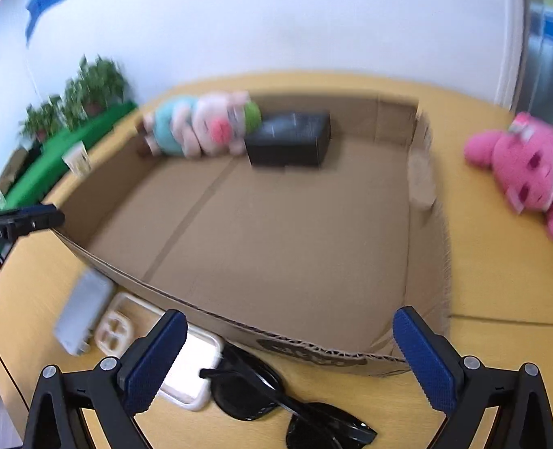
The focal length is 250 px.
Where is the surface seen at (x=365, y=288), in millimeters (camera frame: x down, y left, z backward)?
(56, -79, -206)

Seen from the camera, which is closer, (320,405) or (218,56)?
(320,405)

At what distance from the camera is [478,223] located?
0.23 metres

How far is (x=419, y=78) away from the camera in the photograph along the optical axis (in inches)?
24.68

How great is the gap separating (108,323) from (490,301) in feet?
1.29

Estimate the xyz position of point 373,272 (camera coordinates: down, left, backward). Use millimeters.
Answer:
(44, -89, -214)

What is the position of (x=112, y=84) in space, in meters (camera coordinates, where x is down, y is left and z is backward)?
(-0.702, 0.815, -0.894)

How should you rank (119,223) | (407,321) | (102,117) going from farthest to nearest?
(102,117) > (119,223) > (407,321)

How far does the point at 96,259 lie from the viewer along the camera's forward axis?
18.1cm

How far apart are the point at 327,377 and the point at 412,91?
71.4cm

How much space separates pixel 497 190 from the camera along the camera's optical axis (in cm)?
26.7

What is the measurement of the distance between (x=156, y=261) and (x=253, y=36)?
846mm

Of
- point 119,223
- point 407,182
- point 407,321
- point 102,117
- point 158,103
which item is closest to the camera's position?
point 407,321

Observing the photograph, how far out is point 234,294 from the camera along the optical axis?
0.22 metres

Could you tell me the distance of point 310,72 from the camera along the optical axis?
73.4 centimetres

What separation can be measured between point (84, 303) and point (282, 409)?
0.780 ft

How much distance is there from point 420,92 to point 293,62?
44.4 cm

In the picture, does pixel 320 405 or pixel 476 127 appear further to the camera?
pixel 476 127

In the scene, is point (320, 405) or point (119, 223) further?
point (119, 223)

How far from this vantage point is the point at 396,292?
19.6cm

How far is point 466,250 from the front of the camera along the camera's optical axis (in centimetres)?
21.6

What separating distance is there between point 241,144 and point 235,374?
31.8cm

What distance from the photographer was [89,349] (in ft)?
0.64
